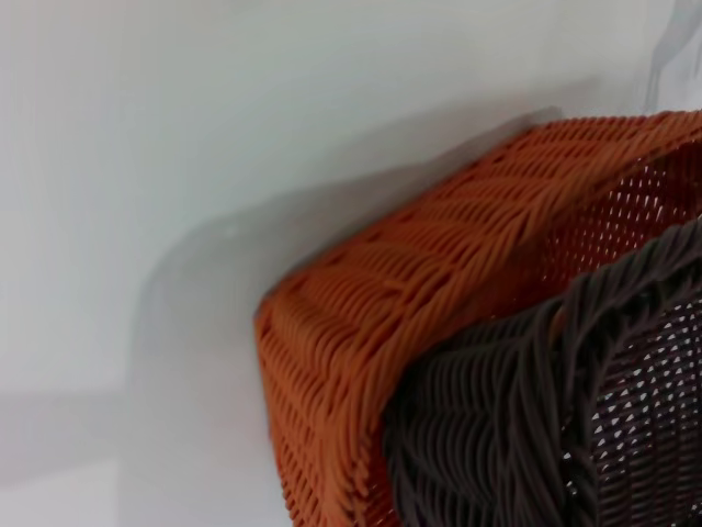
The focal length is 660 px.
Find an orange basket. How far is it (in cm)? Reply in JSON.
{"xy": [576, 192], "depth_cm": 26.5}
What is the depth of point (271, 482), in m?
0.333
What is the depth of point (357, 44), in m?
0.259
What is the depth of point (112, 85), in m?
0.200
